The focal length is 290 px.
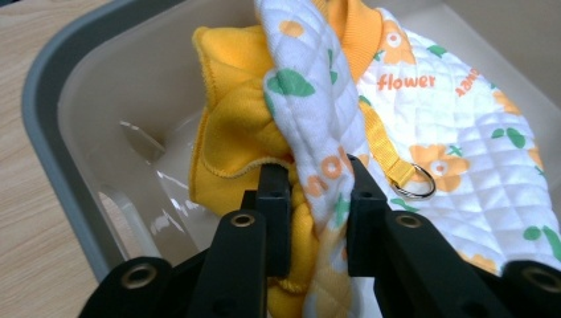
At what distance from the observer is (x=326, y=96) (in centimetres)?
8.7

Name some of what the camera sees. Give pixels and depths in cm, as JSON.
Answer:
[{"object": "garment", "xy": [422, 113], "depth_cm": 15.1}]

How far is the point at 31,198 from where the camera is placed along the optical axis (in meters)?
0.178

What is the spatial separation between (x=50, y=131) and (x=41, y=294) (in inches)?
4.81

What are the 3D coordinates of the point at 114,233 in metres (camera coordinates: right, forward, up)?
(-0.055, 0.094, -0.025)

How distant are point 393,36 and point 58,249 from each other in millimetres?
232

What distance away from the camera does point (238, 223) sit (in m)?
0.072

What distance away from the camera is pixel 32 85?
0.322 ft

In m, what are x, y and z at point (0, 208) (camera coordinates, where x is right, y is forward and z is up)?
(-0.173, 0.176, -0.030)

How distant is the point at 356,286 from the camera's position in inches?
3.20

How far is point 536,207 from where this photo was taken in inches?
3.89

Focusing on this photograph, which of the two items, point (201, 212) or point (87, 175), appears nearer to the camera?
point (87, 175)

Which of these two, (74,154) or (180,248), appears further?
(180,248)

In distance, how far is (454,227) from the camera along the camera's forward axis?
4.14 inches

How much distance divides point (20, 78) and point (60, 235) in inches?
4.71

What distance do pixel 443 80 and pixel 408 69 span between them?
0.019 metres

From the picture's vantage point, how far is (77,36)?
0.355 feet

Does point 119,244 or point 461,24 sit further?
point 461,24
